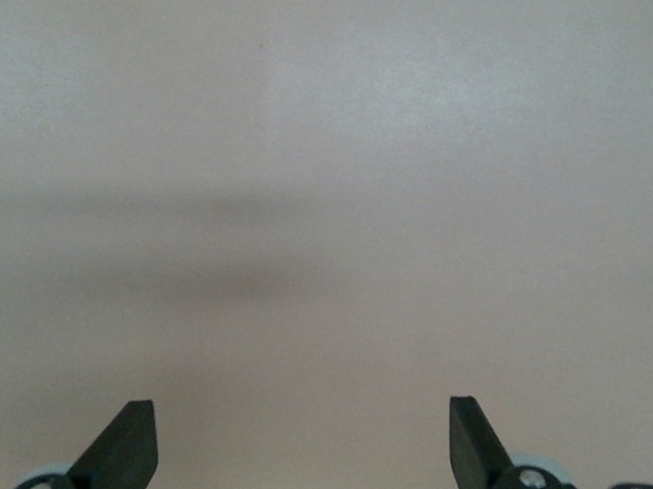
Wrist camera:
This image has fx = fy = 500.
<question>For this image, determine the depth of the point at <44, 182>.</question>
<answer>Approx. 59.7 cm.</answer>
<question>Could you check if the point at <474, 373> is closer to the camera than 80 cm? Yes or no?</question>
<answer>Yes.</answer>
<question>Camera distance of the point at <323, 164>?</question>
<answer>Approx. 58.9 cm.</answer>
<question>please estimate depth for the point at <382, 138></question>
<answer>Approx. 58.2 cm.</answer>
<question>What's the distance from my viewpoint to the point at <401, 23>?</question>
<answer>Approx. 55.4 cm.</answer>
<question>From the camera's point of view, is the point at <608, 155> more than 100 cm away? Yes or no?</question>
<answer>No.</answer>
